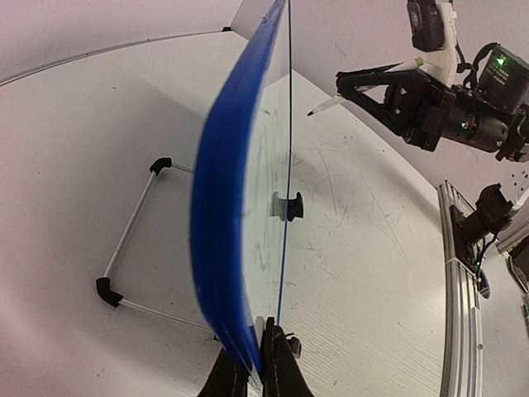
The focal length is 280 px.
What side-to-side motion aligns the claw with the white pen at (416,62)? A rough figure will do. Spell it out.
One hundred fifty-six millimetres right
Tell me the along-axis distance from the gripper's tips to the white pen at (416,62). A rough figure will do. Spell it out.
One hundred ninety-nine millimetres
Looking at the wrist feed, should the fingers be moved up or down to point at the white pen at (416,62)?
Up
